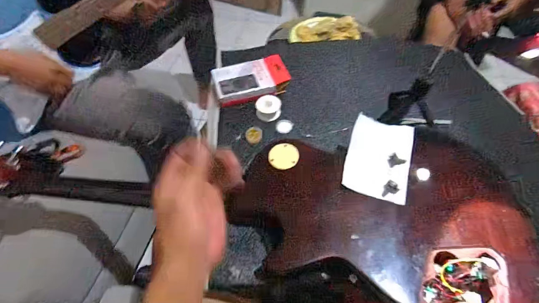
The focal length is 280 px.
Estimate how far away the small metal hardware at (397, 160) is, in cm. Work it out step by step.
Edge pixels: (389, 166), (406, 160)
Physical size ≈ 3.1 cm
Size in the image = √((406 - 389)² + (166 - 160)²) = 18 px
Depth = focal length × physical size / size in the image = 280 × 3.1 / 18 = 48.2 cm
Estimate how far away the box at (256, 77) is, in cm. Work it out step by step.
Edge pixels: (213, 90), (289, 71)
Physical size ≈ 18.8 cm
Size in the image = √((289 - 213)² + (90 - 71)²) = 78 px
Depth = focal length × physical size / size in the image = 280 × 18.8 / 78 = 67.5 cm
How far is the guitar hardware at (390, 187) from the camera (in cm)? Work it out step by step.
Edge pixels: (383, 189), (399, 189)
Physical size ≈ 2.6 cm
Size in the image = 399 - 383 = 16 px
Depth = focal length × physical size / size in the image = 280 × 2.6 / 16 = 45.5 cm
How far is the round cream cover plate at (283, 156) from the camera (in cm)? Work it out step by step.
Edge pixels: (267, 156), (299, 156)
Physical size ≈ 5.7 cm
Size in the image = 299 - 267 = 32 px
Depth = focal length × physical size / size in the image = 280 × 5.7 / 32 = 49.9 cm
